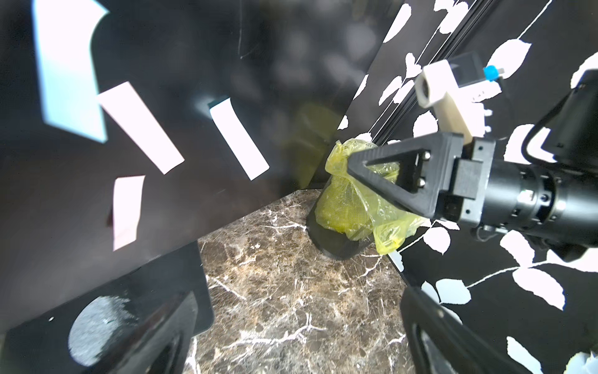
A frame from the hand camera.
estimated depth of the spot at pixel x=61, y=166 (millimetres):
136
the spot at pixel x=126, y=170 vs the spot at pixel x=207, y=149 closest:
spot at pixel x=126, y=170
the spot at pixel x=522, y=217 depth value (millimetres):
168
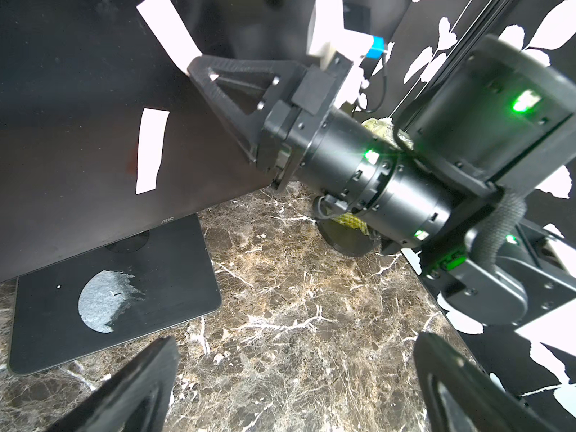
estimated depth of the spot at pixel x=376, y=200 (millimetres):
153
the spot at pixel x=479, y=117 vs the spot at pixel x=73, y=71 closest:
spot at pixel x=479, y=117
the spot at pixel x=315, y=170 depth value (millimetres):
152
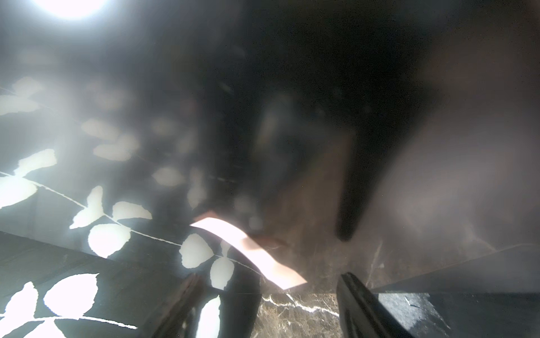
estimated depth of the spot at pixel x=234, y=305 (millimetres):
522
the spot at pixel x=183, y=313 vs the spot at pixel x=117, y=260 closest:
spot at pixel x=183, y=313
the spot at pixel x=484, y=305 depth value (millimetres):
205
